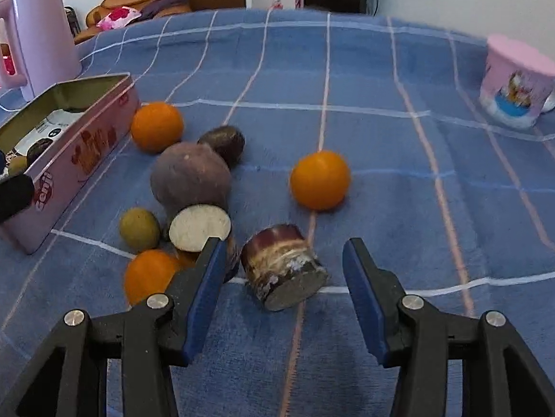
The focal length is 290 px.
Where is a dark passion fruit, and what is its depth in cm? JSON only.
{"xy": [224, 140], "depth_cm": 20.4}
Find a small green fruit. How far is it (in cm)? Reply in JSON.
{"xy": [139, 229], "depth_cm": 15.0}
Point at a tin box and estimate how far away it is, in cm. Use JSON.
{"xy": [79, 150], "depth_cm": 19.8}
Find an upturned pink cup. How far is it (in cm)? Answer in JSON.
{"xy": [516, 88], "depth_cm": 23.3}
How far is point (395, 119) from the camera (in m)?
0.259
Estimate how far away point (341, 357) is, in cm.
11.0
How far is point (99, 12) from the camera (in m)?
2.818
